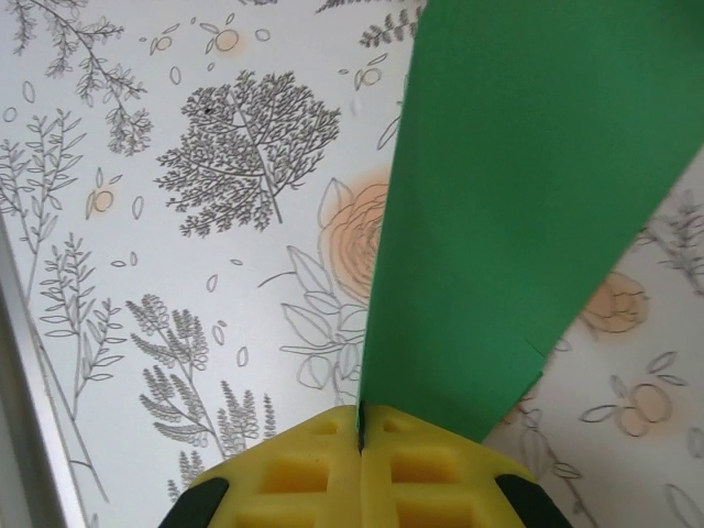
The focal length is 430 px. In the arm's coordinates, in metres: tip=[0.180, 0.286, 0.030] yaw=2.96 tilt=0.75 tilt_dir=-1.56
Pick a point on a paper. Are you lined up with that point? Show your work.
Paper: at (553, 118)
Where the gripper would land, going straight down: (373, 421)
Error right in the picture ≈ 0.054 m
Error up in the picture ≈ 0.080 m
Picture right, in the arm's axes = (cos(yaw), sin(yaw)) = (cos(2.96), sin(2.96)) = (-0.984, 0.181)
Picture up, in the arm's axes = (-sin(yaw), cos(yaw)) = (-0.181, -0.984)
Move = error right × picture right + error up × picture up = 0.054 × (-0.984, 0.181) + 0.080 × (-0.181, -0.984) = (-0.068, -0.069) m
New position = tip + move = (0.180, 0.286) + (-0.068, -0.069) = (0.112, 0.217) m
Distance to move = √((-0.068)² + (-0.069)²) = 0.097 m
Lined up (within 0.02 m)? 0.097 ≥ 0.02, so no
